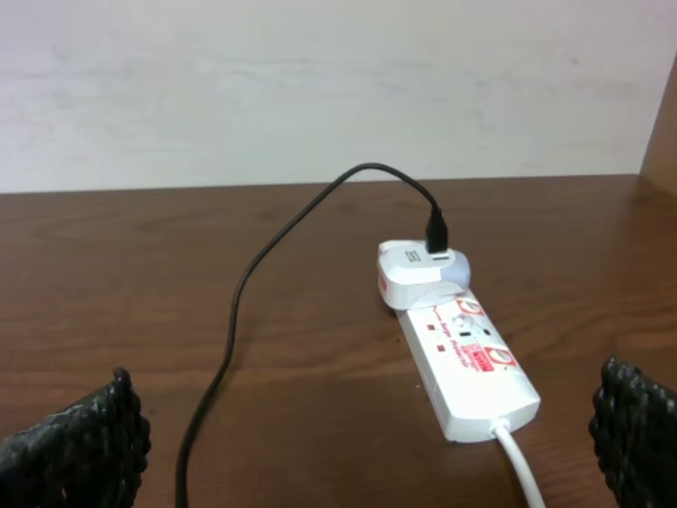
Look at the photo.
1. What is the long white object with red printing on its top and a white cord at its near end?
It is a power extension strip.
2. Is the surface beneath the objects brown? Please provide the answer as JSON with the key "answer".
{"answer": "yes"}
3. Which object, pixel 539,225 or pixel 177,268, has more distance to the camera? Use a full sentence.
In terms of distance to the camera, between pixel 539,225 and pixel 177,268 the larger belongs to pixel 539,225.
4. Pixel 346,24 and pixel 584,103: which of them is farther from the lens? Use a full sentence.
Comparing how far pixel 346,24 and pixel 584,103 are from the camera, the farther is pixel 584,103.
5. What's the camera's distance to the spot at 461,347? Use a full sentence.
The spot at 461,347 is at a depth of 311 millimeters.
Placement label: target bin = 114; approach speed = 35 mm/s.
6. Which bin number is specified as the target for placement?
Bin 114.
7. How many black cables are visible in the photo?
There is one black cable.
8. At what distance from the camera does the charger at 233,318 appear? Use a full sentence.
The camera is separated from the charger at 233,318 by 371 millimeters.
